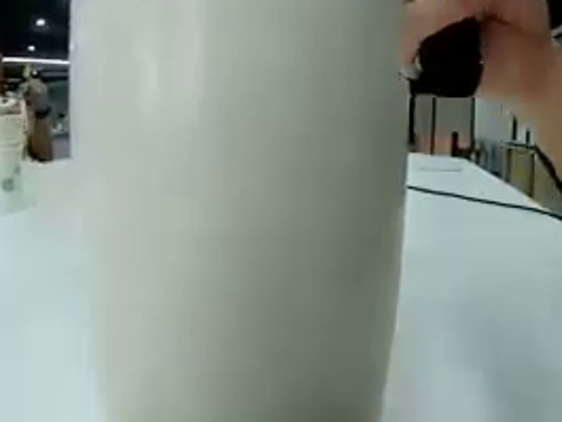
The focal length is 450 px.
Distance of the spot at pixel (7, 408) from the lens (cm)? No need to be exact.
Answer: 14 cm
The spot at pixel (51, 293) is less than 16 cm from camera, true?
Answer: no
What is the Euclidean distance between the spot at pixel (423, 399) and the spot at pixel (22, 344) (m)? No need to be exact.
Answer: 0.18 m
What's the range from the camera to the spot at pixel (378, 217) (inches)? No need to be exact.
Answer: 3 in
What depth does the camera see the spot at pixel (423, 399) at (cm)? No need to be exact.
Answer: 15 cm
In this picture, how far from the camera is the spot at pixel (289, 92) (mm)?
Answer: 61 mm
